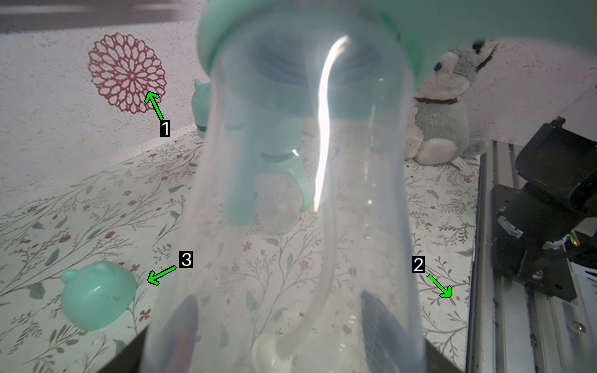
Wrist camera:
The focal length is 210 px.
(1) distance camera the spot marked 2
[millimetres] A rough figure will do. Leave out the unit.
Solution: 254
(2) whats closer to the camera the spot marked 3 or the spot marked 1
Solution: spot marked 3
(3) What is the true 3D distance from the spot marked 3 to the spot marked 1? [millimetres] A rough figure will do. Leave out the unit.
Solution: 468
